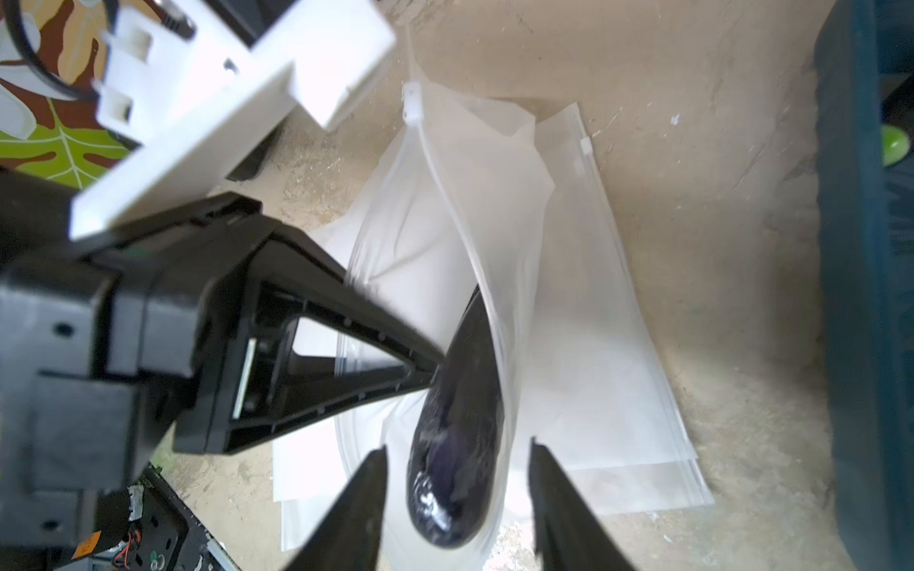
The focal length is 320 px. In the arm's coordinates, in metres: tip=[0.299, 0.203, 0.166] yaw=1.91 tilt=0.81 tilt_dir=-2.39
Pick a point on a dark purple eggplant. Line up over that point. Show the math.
Dark purple eggplant: at (446, 493)
Going straight down, the gripper lands at: (475, 455)
Gap right in the picture ≈ -0.008 m
Gap up in the picture ≈ -0.010 m
Picture right, in the arm's axes = (cos(yaw), sin(yaw)) = (cos(1.91), sin(1.91)) = (-0.333, 0.943)
Picture up, in the arm's axes = (-sin(yaw), cos(yaw)) = (-0.943, -0.333)
Move = gap right × picture right + gap up × picture up = -0.008 × (-0.333, 0.943) + (-0.010) × (-0.943, -0.333) = (0.012, -0.004) m
Goal = tip + move = (0.299, 0.203) + (0.012, -0.004) = (0.311, 0.199) m
Distance to move = √(0.012² + (-0.004)²) = 0.013 m
Lined up before the move (within 0.02 m)? 0.013 < 0.02, so yes
